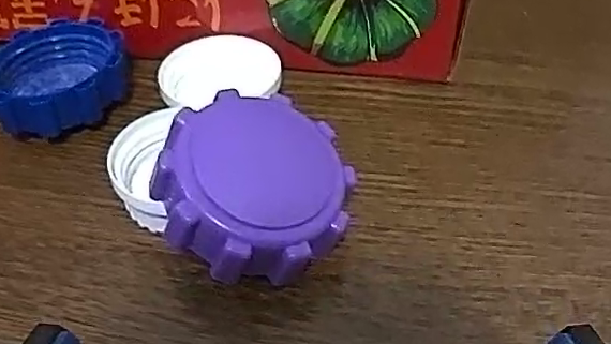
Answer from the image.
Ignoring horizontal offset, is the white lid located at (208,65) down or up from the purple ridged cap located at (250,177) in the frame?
up
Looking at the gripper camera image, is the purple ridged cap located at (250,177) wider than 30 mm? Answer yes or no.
Yes.
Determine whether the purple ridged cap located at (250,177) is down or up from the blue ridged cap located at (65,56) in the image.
down
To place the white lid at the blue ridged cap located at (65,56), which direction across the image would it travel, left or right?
left
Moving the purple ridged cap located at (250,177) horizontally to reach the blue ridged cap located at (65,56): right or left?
left
